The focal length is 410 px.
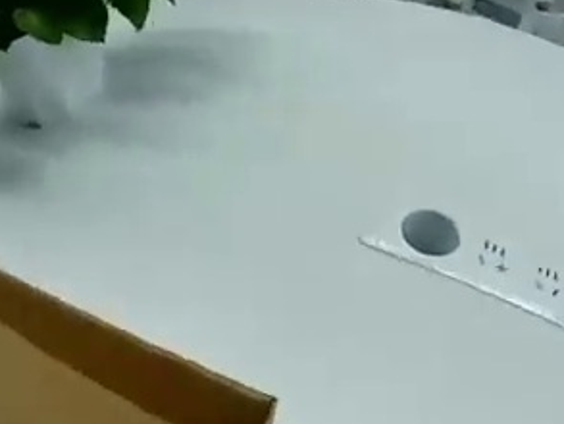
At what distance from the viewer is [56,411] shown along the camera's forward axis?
17.0 cm

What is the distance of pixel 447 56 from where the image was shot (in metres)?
0.48

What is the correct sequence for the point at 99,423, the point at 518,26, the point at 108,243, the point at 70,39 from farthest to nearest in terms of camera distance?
the point at 518,26 > the point at 70,39 > the point at 108,243 > the point at 99,423

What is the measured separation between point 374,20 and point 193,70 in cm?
30.7

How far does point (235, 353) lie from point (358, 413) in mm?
75

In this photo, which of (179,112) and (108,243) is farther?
(179,112)

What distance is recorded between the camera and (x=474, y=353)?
199 millimetres

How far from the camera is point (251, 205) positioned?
0.972ft

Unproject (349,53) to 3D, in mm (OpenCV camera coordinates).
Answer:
(89, -207, 492)

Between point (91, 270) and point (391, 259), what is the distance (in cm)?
20.6

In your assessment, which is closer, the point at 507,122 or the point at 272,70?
the point at 507,122

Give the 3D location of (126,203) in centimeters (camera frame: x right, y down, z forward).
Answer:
(-12.5, -1.0, 31.4)

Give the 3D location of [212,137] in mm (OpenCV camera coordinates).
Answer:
(-62, -69, 367)

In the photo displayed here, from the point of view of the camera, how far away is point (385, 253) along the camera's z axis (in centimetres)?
25.4

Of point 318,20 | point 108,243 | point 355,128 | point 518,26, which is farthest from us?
point 518,26

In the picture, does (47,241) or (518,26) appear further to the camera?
(518,26)

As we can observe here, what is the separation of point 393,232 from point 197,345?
0.15 meters

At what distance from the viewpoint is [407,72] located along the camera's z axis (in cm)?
44.5

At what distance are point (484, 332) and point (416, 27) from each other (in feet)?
1.70

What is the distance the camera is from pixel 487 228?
0.868ft

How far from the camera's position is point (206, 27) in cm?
63.1

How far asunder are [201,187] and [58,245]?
0.12 meters

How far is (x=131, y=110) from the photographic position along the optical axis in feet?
1.42
